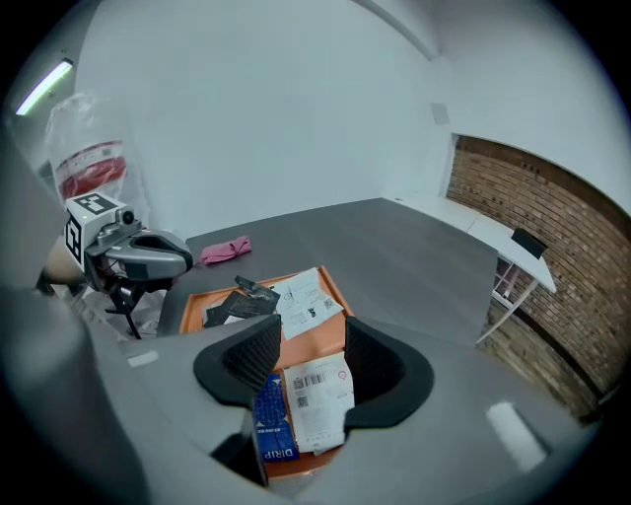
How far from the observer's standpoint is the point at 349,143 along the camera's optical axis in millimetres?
665

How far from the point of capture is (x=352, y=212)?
71.9 centimetres

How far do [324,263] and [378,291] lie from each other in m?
0.155

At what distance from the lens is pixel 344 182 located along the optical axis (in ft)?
2.541

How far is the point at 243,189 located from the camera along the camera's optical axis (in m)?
0.562

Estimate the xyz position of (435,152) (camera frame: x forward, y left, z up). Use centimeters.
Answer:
(97.2, -106.3, 83.7)

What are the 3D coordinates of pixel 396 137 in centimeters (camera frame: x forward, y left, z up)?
(77.7, -53.7, 71.8)

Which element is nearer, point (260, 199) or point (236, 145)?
point (236, 145)

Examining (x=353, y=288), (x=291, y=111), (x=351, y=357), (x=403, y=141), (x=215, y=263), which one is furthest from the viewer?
(x=403, y=141)

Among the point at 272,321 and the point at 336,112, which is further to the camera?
the point at 336,112

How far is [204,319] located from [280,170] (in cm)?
60.2

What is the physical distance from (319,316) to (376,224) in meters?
0.522

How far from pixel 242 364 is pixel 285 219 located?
635 mm

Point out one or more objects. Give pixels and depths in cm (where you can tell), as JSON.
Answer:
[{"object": "blue packet", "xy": [274, 419]}, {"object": "white labelled packet", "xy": [301, 297], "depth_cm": 20.6}, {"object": "dark packet", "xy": [235, 303], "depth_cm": 19.6}, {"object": "white barcoded packet", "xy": [320, 396]}]

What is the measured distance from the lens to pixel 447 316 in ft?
0.779

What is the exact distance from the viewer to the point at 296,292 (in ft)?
0.702

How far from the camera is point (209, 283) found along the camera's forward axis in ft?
1.107

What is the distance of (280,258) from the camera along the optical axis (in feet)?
1.383
